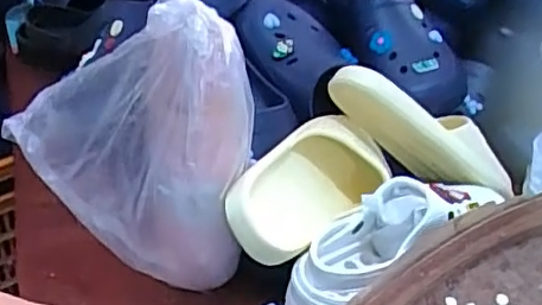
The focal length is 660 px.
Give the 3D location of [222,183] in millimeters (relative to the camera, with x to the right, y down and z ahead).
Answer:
(-39, 25, 533)

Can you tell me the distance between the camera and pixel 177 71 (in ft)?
1.701

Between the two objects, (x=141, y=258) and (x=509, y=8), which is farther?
(x=509, y=8)

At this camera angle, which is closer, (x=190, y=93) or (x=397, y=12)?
(x=190, y=93)

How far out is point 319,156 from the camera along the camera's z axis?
25.70 inches

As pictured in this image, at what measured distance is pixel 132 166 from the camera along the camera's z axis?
1.851 feet

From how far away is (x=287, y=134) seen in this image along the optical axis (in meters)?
0.649

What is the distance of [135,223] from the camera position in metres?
0.560

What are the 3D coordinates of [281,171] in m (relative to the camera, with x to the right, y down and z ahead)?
(0.010, 0.017, 0.600)

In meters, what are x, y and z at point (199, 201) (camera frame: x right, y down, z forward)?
(-0.058, 0.040, 0.545)

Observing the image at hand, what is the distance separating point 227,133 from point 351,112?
0.210 m

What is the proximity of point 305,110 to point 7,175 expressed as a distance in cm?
65.1

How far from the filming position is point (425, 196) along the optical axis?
57.2 cm

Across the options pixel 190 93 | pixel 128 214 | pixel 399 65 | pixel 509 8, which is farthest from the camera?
pixel 509 8

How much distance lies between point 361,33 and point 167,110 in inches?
13.49

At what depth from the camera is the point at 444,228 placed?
1.803ft

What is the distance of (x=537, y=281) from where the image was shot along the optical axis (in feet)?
1.911

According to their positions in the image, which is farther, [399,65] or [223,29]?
[399,65]

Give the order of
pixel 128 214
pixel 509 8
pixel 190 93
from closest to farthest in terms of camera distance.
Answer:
pixel 190 93 → pixel 128 214 → pixel 509 8

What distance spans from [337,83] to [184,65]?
0.191 meters

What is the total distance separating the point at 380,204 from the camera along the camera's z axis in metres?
0.589

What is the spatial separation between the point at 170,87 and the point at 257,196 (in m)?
0.118

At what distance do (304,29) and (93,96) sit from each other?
0.338 meters
